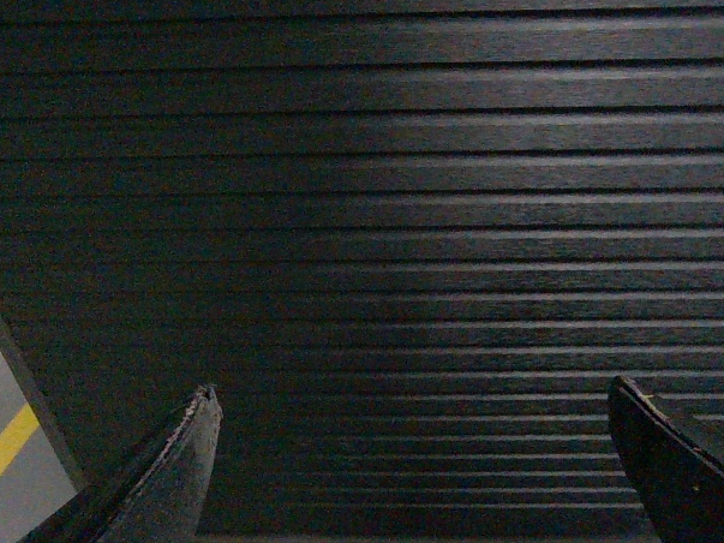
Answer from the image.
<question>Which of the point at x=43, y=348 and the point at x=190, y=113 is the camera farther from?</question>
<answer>the point at x=43, y=348</answer>
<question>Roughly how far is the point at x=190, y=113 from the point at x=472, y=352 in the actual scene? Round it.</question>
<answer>around 9 inches</answer>
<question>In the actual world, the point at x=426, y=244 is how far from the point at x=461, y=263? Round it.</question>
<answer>around 1 inch</answer>
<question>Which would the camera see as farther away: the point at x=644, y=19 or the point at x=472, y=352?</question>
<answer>the point at x=472, y=352</answer>
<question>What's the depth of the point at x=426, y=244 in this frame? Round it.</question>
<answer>around 12 inches</answer>
